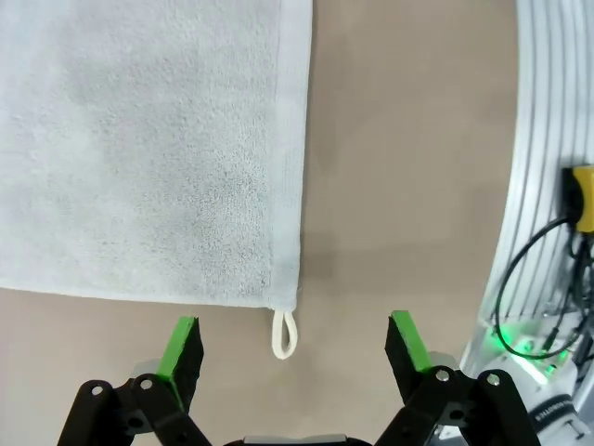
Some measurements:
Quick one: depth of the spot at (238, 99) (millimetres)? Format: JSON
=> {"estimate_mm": 167}
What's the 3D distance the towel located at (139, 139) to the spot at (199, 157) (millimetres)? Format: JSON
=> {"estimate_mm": 36}
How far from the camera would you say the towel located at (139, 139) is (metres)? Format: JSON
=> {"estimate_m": 0.169}
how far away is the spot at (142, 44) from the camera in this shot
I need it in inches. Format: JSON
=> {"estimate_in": 6.0}
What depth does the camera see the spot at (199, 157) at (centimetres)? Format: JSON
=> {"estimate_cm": 17.5}
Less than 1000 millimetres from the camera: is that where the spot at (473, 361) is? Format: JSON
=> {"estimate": true}
